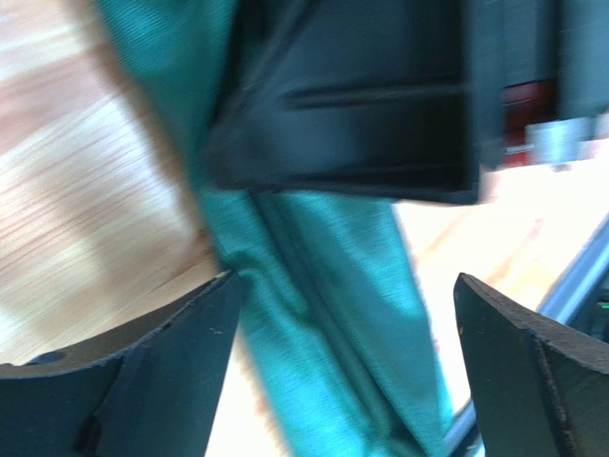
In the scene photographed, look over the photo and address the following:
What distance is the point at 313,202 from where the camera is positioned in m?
0.167

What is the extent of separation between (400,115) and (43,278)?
115mm

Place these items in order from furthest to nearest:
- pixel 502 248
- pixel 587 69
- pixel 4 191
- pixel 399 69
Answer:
pixel 502 248, pixel 4 191, pixel 399 69, pixel 587 69

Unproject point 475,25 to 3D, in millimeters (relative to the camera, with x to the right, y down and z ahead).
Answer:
(33, -39, 76)

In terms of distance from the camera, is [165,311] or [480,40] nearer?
[480,40]

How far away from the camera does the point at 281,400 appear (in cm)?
18.1

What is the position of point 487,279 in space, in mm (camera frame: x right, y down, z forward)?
(123, 34, 265)

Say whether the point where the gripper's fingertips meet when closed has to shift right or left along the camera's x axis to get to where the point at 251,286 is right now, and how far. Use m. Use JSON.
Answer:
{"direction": "left", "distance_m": 0.036}

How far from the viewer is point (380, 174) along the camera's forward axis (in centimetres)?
10.5

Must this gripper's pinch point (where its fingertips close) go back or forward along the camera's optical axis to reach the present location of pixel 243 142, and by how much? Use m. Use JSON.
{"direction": "back", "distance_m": 0.031}

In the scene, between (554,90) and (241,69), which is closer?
(554,90)

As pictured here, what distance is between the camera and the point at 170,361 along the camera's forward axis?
96 millimetres

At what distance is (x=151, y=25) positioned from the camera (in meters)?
0.132

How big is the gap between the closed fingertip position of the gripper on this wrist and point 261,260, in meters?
0.038

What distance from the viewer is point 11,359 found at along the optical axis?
0.430 ft

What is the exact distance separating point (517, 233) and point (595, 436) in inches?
9.56

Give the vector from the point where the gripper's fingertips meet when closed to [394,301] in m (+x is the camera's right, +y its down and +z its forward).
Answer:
(0.026, 0.013, 0.039)

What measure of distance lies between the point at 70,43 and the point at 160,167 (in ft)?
0.139

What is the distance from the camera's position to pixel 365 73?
0.098m

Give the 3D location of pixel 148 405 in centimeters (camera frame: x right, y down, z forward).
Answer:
(-3.1, 3.6, 8.6)

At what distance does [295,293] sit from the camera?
0.174 meters

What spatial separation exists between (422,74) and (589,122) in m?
0.037

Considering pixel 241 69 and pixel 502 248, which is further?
pixel 502 248

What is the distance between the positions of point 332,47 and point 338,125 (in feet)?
0.061

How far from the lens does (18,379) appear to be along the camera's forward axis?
5.4 centimetres

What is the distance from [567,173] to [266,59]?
11.69 inches

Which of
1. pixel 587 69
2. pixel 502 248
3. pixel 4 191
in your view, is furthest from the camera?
pixel 502 248
